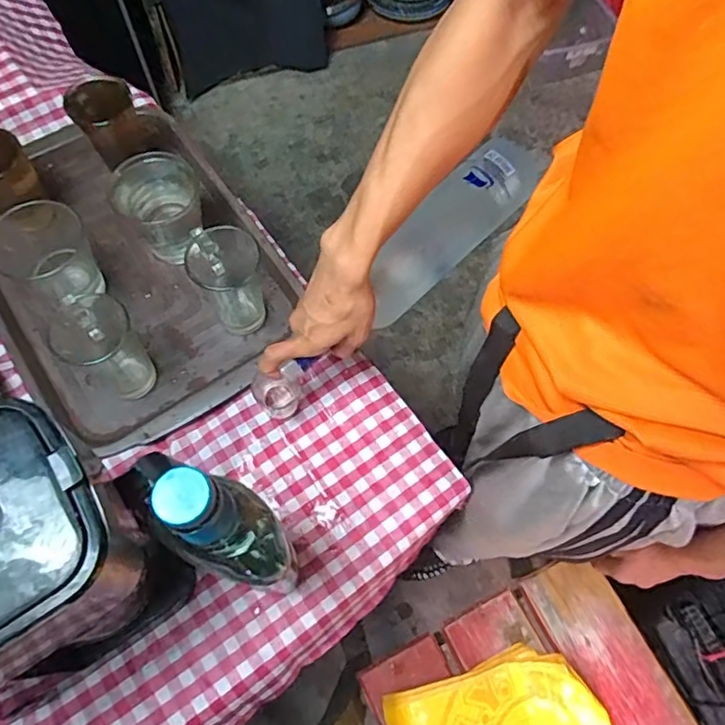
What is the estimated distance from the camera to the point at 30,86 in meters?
0.72

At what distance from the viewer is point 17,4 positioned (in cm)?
82.9

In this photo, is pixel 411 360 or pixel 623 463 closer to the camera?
pixel 623 463

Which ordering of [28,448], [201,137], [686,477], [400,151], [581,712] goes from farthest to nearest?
[201,137], [581,712], [400,151], [686,477], [28,448]

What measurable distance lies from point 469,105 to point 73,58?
0.71 metres

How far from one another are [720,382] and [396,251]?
309 mm

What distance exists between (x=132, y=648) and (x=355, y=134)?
55.69 inches

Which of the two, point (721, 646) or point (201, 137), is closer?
point (721, 646)

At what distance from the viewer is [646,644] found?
2.491 feet

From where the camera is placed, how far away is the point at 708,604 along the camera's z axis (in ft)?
2.44

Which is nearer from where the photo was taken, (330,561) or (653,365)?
(653,365)

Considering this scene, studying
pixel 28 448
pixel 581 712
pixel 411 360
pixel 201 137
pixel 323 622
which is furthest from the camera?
pixel 201 137

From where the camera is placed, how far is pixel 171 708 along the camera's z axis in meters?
0.49

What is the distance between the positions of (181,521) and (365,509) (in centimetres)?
31.3

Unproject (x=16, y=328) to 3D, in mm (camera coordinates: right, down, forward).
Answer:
(-385, -37, 631)

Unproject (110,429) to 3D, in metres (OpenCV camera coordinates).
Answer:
(-0.258, 0.068, 0.582)

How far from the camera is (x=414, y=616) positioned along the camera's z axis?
3.741 feet

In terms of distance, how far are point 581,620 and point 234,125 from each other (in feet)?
4.87

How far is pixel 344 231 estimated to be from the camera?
45.5cm

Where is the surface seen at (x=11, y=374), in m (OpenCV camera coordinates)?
(-0.375, 0.012, 0.607)

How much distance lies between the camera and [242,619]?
0.52 m

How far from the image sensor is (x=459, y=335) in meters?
1.39

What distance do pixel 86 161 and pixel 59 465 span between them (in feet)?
1.73
